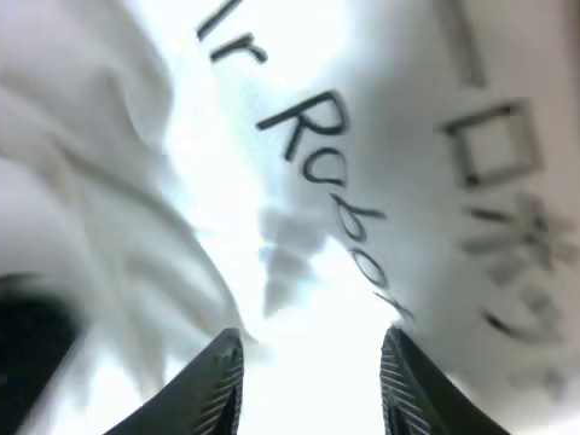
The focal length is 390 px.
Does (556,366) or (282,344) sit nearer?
(556,366)

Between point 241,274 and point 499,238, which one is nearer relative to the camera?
point 499,238

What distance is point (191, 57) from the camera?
9.7 centimetres

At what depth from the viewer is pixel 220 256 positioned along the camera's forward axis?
0.116m

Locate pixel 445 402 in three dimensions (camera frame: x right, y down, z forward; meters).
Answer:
(0.024, 0.029, 0.060)

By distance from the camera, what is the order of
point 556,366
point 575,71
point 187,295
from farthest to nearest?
point 187,295 → point 556,366 → point 575,71

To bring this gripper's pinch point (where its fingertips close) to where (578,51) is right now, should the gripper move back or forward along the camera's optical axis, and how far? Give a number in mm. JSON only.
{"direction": "back", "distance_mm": 23}

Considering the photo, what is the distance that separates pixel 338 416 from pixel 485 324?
0.183 feet

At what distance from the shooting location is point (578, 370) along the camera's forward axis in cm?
9.2

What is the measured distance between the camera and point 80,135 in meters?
0.110

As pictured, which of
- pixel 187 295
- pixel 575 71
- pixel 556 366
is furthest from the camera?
pixel 187 295

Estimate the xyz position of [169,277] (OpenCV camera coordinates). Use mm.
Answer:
(-35, 18, 118)

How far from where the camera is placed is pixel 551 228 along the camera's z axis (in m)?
0.084

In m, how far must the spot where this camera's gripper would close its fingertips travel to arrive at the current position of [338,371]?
0.028

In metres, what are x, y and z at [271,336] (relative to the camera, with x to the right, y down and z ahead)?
(-0.006, 0.036, 0.120)

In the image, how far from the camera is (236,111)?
98mm

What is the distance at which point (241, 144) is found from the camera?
3.98 inches

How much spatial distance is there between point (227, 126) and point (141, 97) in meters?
0.025

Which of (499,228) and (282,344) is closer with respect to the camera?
(499,228)

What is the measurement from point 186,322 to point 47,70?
0.257ft

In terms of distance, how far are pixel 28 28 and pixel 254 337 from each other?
0.104 meters

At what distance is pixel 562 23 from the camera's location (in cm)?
7.1

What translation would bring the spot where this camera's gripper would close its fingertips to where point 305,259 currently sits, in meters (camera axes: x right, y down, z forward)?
(-0.001, -0.023, 0.013)

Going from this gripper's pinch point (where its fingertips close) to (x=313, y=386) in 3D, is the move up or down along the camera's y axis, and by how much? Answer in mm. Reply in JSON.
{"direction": "down", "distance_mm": 18}

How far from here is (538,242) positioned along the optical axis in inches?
3.40

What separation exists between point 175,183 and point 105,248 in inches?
1.14

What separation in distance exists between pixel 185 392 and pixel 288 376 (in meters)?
0.065
